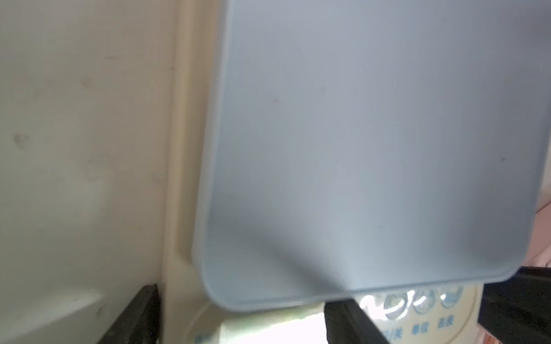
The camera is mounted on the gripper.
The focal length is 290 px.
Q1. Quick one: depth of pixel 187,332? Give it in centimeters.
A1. 9.1 centimeters

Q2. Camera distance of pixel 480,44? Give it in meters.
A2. 0.090 meters

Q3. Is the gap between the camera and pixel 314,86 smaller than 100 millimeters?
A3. yes

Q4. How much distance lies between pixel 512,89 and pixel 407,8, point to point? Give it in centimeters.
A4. 4.7 centimeters

